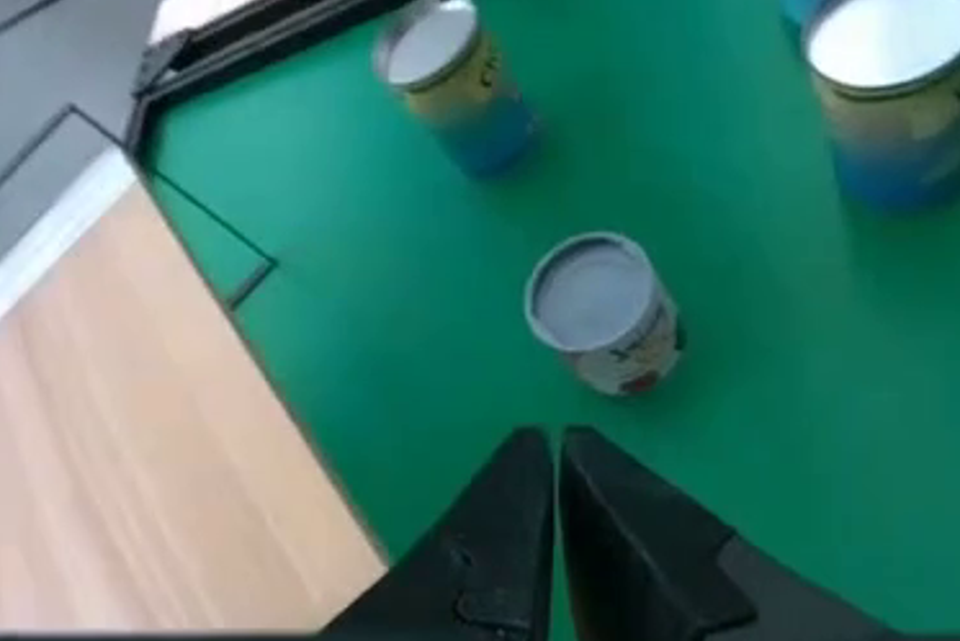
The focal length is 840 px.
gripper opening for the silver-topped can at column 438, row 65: 6.0 cm.
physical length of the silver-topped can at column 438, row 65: 11.3 cm.
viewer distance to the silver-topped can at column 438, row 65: 47.0 cm.
